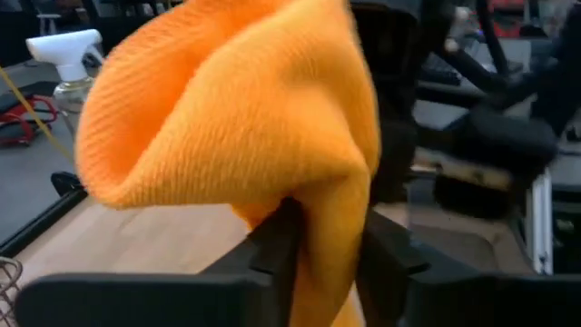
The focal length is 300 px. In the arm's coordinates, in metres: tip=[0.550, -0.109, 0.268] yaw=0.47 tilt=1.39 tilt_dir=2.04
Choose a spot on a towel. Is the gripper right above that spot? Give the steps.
Towel: at (229, 118)
Going straight down, the gripper lands at: (320, 217)
Gap right in the image ≈ -0.026 m
Gap up in the image ≈ -0.011 m (measured in the arm's xy plane; from this camera angle, the point appears above the landing spot)
Image right, in the arm's axes = (cos(yaw), sin(yaw)) = (cos(0.47), sin(0.47)) = (0.892, 0.453)
Image up, in the arm's axes = (-sin(yaw), cos(yaw)) = (-0.453, 0.892)
Move = gap right * image right + gap up * image up = -0.026 * (0.892, 0.453) + (-0.011) * (-0.453, 0.892) = (-0.018, -0.022) m
Target = tip + move = (0.550, -0.109) + (-0.018, -0.022) = (0.532, -0.131) m
Distance to move = sqrt((-0.018)^2 + (-0.022)^2) = 0.028 m
Lined up (within 0.02 m)? 0.028 >= 0.02, so no
